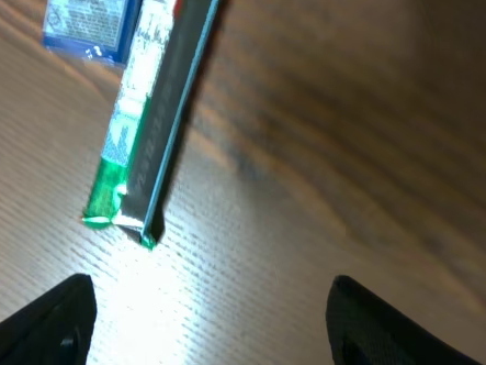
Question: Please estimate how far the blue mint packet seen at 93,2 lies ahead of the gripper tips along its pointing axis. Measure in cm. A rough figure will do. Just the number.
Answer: 9

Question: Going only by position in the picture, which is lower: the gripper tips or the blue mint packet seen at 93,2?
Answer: The gripper tips

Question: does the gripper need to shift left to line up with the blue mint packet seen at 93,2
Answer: Yes

